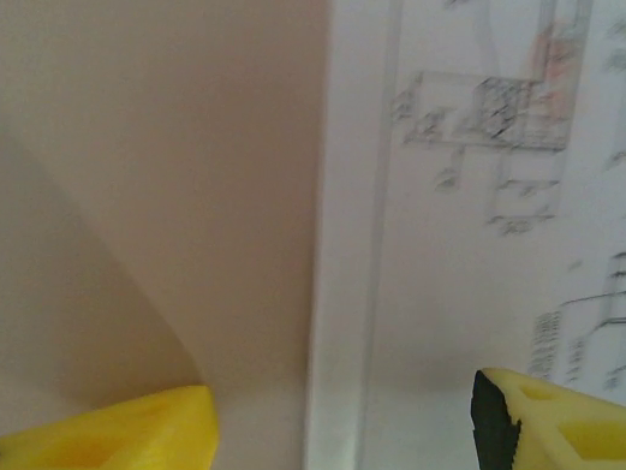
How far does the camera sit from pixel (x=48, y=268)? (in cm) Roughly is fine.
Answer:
Maybe 8 cm.
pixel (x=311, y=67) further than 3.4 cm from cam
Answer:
Yes.
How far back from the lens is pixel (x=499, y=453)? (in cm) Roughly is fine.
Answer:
Maybe 8 cm.
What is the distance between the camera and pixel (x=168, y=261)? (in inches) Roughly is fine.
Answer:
3 in.
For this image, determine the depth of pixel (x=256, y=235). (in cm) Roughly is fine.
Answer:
I'd estimate 9 cm.
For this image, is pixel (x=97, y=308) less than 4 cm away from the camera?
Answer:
No.
